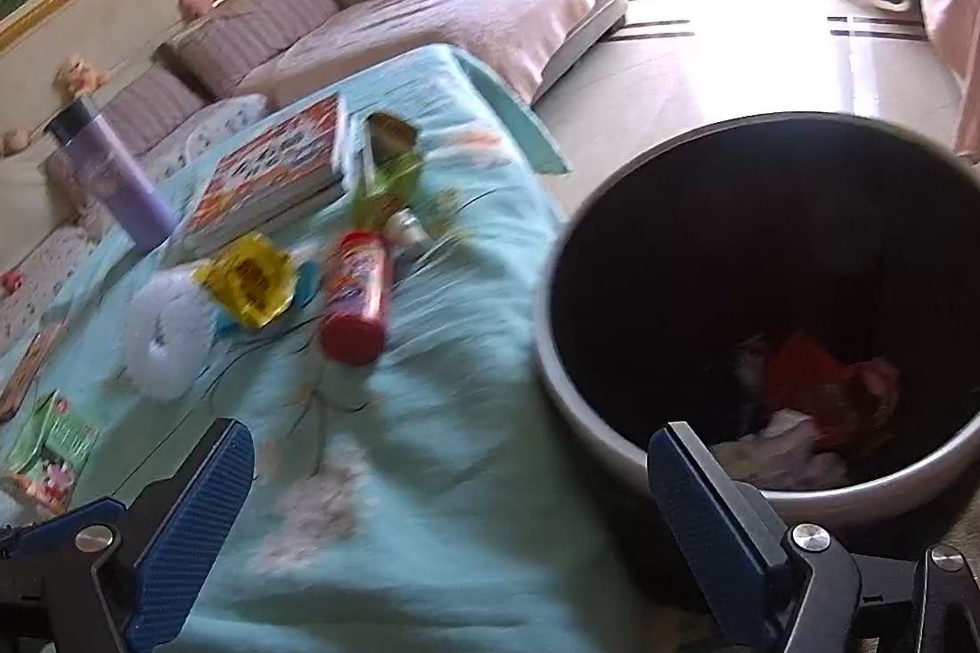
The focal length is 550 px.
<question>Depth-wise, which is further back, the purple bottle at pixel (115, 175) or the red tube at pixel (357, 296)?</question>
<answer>the purple bottle</answer>
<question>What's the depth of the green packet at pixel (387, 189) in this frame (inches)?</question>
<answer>12.4 in</answer>
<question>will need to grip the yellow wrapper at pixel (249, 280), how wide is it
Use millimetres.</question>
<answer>48 mm</answer>
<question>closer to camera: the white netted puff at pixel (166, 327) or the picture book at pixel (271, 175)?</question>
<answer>the white netted puff</answer>
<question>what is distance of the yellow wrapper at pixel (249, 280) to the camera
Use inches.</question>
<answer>11.2 in</answer>
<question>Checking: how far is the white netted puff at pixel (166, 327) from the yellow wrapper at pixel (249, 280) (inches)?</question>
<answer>2.4 in</answer>
